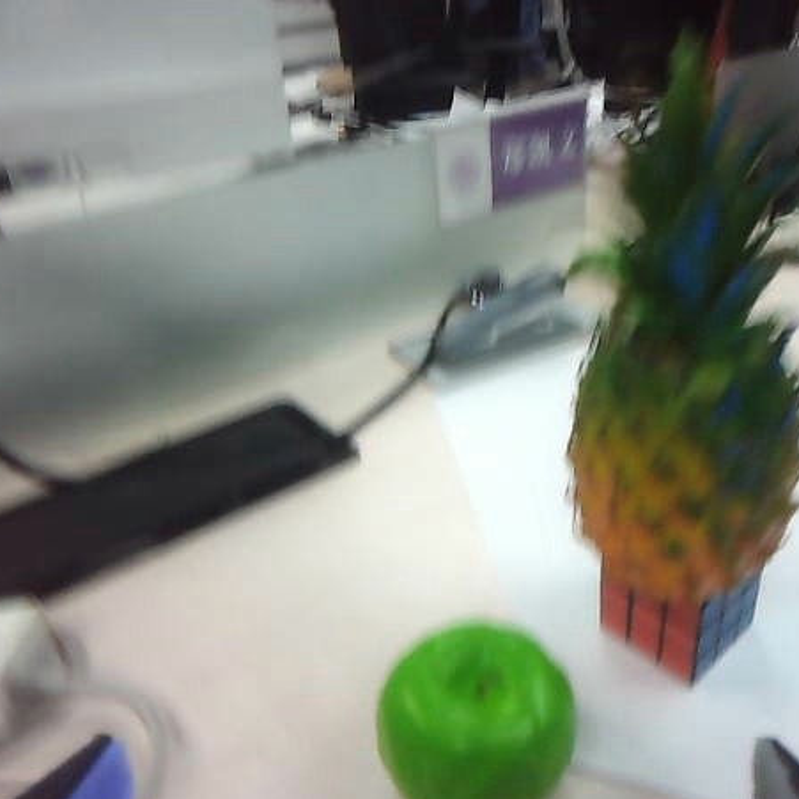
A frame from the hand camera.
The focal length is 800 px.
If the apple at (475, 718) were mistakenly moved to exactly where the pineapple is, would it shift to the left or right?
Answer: right
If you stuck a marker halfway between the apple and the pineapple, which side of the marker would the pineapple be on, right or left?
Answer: right
